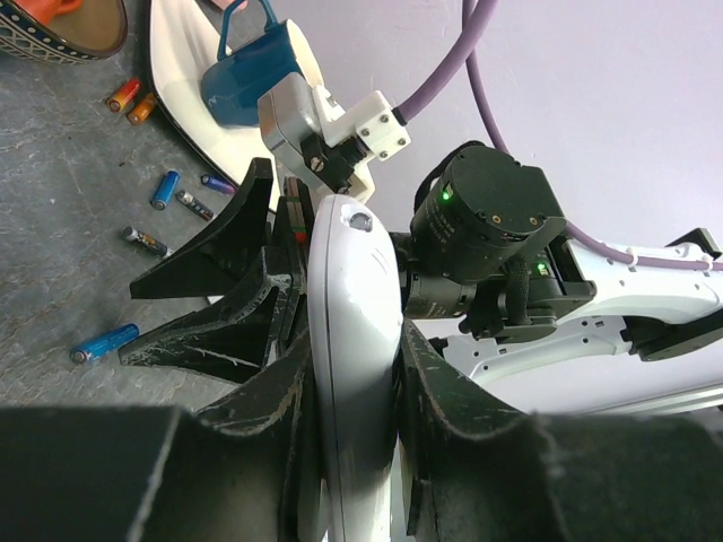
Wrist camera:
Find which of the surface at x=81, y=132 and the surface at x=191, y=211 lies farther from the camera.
The surface at x=191, y=211.

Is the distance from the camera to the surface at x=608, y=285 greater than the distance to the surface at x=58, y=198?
Yes.

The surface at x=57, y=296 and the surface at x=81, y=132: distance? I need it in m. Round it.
0.12 metres.

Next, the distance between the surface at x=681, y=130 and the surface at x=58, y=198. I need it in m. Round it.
0.86 metres.

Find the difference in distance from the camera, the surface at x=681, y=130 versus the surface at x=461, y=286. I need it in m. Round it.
0.46 metres.

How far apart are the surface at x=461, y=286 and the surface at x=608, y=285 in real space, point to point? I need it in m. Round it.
0.14 metres.

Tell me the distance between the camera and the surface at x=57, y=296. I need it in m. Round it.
0.24 metres.

